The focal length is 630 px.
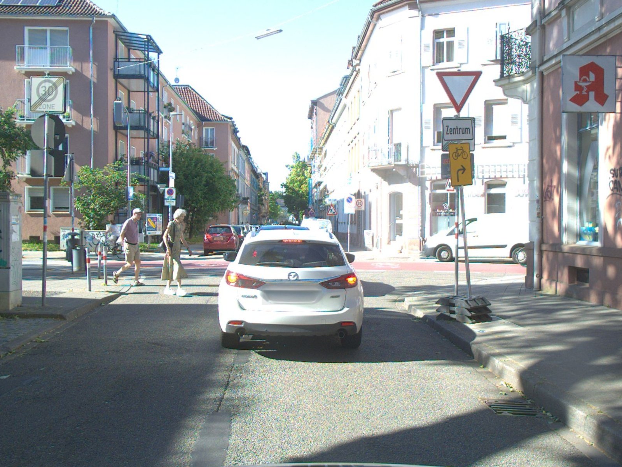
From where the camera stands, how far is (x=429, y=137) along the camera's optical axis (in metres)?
31.0

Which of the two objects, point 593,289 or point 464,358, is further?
point 593,289

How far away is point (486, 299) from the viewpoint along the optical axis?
11.7 meters

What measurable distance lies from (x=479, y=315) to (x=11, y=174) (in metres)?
28.9

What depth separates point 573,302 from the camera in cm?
1040

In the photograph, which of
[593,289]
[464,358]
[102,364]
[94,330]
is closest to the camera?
[102,364]

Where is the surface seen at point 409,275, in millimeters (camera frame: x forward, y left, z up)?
(18368, -2893, -1178)

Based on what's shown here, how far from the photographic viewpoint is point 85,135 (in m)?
34.6

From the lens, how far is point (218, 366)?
706 cm

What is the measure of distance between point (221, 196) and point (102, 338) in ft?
118

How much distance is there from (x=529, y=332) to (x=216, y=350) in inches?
158

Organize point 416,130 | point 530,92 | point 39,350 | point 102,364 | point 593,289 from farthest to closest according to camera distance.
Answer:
point 416,130 → point 530,92 → point 593,289 → point 39,350 → point 102,364

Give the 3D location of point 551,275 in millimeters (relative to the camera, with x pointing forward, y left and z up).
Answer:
(12257, -4676, -783)

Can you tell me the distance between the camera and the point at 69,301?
11585 mm

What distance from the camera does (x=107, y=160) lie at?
3475 centimetres

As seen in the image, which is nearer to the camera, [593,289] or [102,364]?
[102,364]

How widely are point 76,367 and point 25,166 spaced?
1221 inches

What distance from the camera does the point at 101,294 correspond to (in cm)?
1279

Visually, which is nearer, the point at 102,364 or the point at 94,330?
the point at 102,364

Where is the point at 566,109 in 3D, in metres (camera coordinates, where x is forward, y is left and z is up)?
(9.44, -3.84, 1.78)

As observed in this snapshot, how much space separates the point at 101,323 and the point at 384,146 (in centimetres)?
2430

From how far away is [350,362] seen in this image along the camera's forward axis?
23.4ft

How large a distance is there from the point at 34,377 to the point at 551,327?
6.34m
